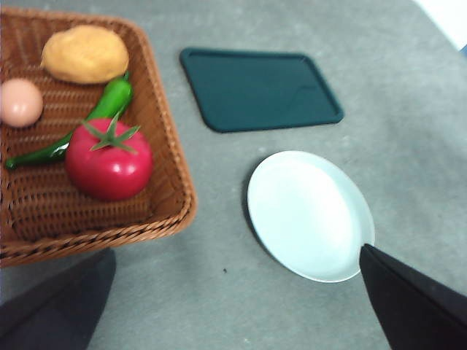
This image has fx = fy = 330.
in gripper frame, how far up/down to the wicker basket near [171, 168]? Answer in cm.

down by 4.5 cm

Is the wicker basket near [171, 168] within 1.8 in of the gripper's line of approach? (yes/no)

no

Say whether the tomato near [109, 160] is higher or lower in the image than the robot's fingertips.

higher

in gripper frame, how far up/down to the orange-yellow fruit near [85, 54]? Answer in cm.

up by 6.8 cm

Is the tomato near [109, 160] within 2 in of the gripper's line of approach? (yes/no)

no

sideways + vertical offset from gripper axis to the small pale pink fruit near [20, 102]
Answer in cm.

left by 22.1 cm / up by 2.3 cm

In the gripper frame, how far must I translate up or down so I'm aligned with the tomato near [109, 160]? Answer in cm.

down by 2.2 cm

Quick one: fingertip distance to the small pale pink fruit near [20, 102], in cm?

32.3 cm

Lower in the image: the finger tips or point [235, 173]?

the finger tips

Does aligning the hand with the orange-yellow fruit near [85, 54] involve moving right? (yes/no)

no

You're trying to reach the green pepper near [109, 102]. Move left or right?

left

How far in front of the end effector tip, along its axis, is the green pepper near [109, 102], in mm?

278 mm

